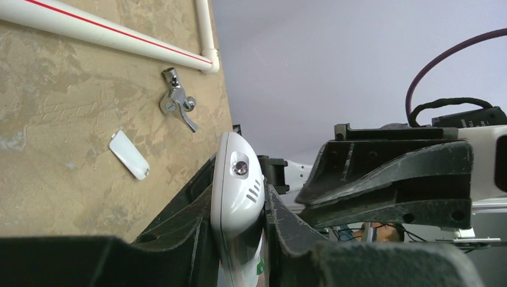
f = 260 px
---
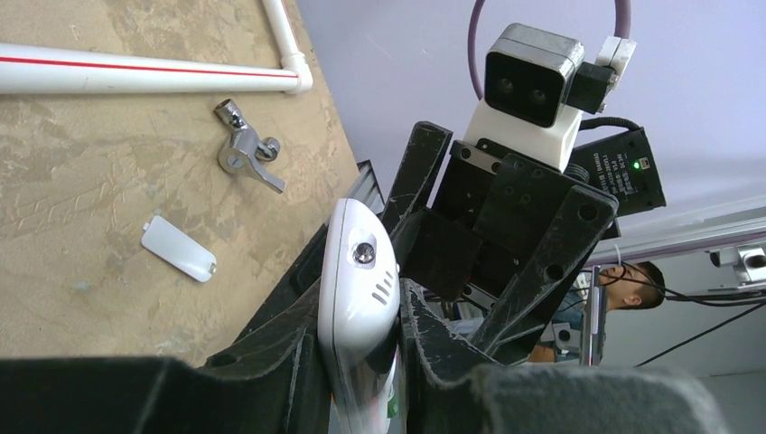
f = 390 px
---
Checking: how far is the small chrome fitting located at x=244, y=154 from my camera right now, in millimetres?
353 mm.

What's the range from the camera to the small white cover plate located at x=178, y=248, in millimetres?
290 mm.

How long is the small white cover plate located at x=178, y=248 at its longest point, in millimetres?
63 mm.

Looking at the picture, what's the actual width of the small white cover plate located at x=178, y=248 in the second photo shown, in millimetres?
25 mm.

